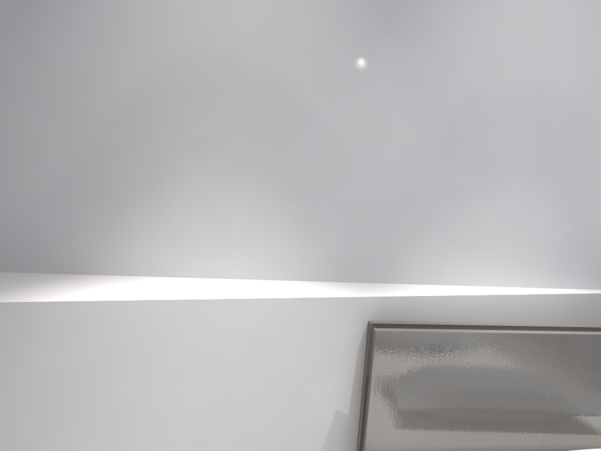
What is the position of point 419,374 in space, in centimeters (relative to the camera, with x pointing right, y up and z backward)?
(36, -45, -158)

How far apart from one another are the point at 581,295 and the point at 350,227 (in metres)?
0.85

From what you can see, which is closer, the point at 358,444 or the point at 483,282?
the point at 358,444

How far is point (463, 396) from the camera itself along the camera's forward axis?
1.61 meters

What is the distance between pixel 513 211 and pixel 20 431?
5.37 ft

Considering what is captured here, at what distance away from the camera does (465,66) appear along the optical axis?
1636mm

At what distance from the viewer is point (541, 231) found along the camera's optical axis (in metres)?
1.79

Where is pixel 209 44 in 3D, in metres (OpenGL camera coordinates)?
(-0.26, 0.53, -1.52)

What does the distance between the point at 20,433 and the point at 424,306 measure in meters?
1.22

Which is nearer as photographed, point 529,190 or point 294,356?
point 294,356

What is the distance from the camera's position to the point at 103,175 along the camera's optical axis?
155cm

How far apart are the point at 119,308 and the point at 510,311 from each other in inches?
48.8

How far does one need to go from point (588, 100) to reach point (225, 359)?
4.69 feet

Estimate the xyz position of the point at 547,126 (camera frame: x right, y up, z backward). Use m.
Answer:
(0.81, 0.33, -1.71)

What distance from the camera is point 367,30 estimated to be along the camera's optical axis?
1.57m

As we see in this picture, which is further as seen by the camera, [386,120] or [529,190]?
[529,190]

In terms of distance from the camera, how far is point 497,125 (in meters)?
1.69

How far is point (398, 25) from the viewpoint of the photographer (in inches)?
62.3

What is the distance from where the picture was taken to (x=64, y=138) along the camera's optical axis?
4.98ft

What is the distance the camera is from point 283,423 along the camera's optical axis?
162 centimetres

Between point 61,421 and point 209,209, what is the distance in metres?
0.72
